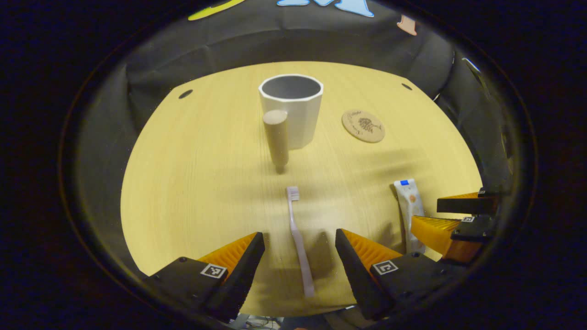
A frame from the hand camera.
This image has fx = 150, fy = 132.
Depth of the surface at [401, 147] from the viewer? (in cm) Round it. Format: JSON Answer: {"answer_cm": 24}
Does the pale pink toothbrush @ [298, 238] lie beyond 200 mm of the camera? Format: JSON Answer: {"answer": false}
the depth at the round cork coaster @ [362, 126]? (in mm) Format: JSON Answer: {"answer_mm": 261}
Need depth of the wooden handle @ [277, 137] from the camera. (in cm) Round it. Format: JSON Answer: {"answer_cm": 14}
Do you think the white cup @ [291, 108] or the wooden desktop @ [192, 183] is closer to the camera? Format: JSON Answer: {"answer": "white cup"}
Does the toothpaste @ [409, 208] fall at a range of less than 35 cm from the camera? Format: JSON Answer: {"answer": true}
